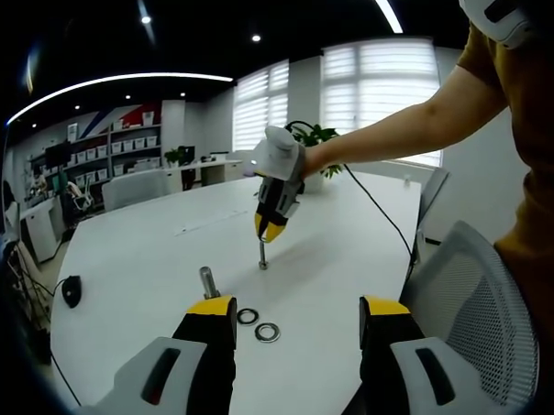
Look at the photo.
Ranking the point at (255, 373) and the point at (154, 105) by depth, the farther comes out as the point at (154, 105).
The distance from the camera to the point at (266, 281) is 0.35 m.
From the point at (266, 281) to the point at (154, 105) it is 5.35 m.
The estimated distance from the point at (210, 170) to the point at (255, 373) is 3.23 m.
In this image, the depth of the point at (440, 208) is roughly 1.62 m.
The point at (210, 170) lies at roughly 3.09 m from the camera.
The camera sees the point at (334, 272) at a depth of 0.37 m.
